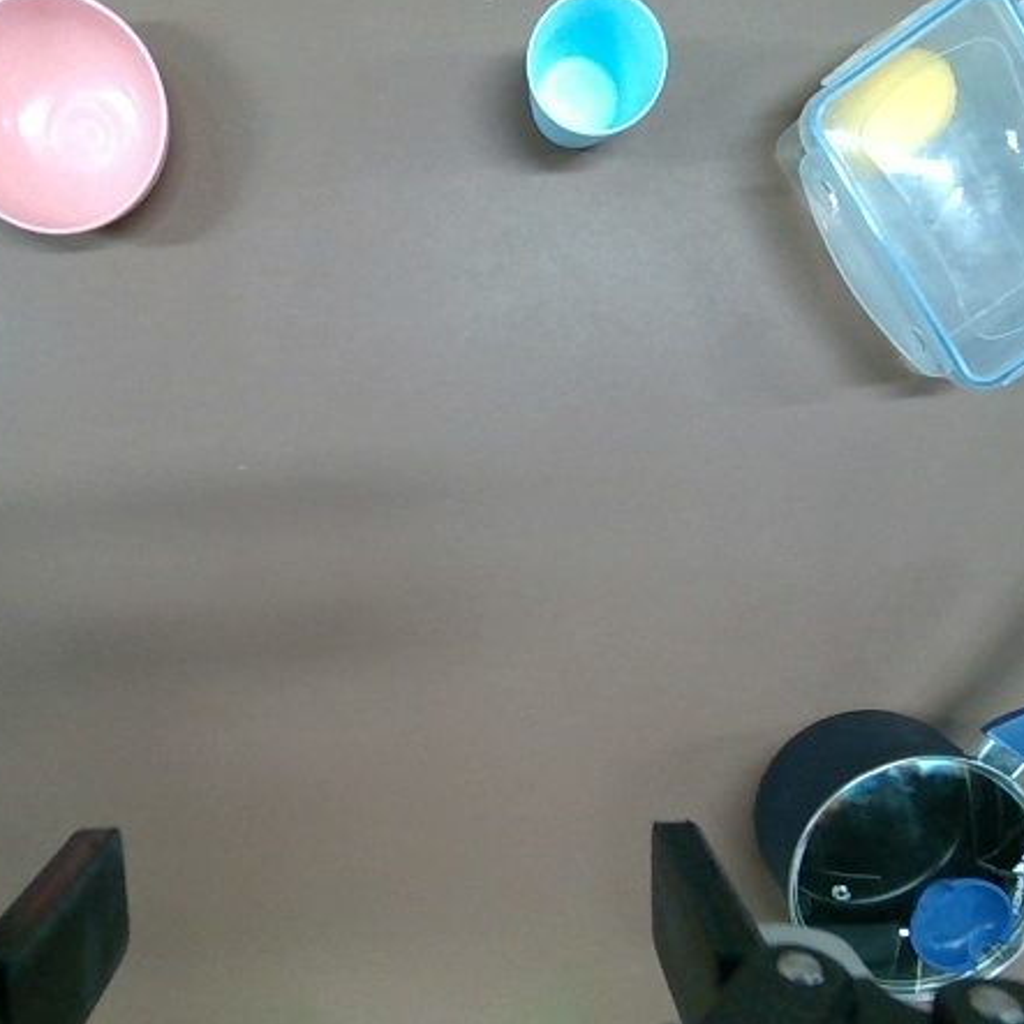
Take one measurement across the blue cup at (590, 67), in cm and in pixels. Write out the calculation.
True size: about 8.3 cm
Edges: (528, 67), (666, 67)
Size in the image = 666 - 528 = 138 px
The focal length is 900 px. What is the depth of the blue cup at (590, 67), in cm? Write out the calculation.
Distance from the camera = focal length * true size / size in the image = 900 * 8.3 / 138 = 54.1 cm
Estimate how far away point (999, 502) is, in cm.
61.2
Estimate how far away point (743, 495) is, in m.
0.611
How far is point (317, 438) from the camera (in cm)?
60.3
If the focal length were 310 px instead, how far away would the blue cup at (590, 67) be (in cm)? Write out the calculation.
Distance from the camera = focal length * true size / size in the image = 310 * 8.3 / 138 = 18.6 cm
